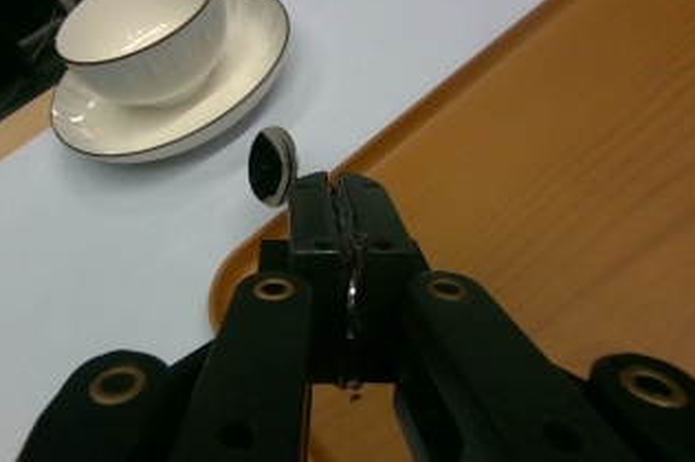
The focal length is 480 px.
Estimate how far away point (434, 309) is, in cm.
7.0
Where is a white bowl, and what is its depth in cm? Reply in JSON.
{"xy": [122, 64], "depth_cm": 27.7}
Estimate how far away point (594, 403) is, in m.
0.058
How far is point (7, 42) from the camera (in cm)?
151.8
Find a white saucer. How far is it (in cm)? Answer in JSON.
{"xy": [124, 135], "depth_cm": 33.2}
